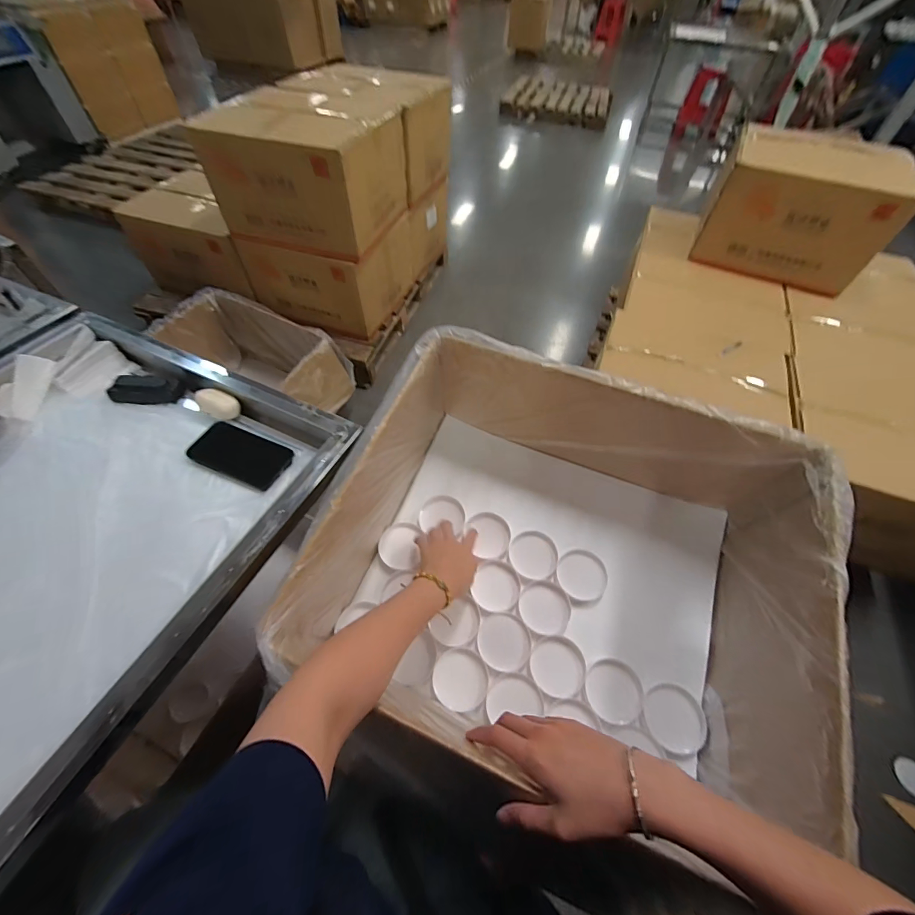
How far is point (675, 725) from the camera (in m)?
0.503
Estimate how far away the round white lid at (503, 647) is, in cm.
57.0
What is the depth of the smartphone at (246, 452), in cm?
57.4
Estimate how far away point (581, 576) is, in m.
0.602
